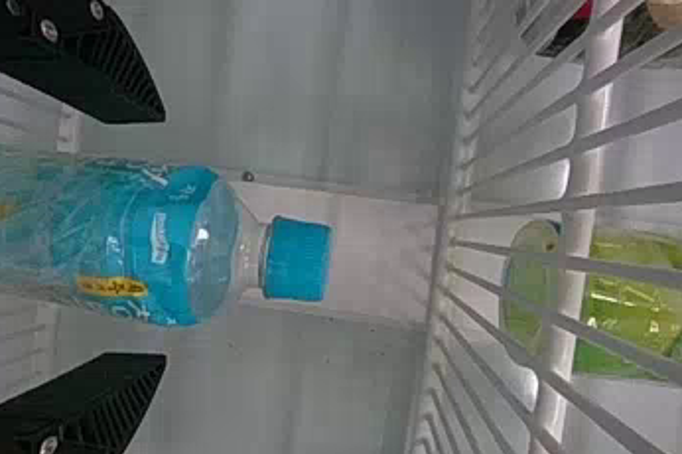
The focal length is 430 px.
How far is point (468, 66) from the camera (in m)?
0.29
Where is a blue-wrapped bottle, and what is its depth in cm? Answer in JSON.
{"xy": [121, 237], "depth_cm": 14.3}
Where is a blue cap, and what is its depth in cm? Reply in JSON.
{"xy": [296, 265], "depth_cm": 15.4}
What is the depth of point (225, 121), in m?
0.32
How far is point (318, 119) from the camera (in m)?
0.31
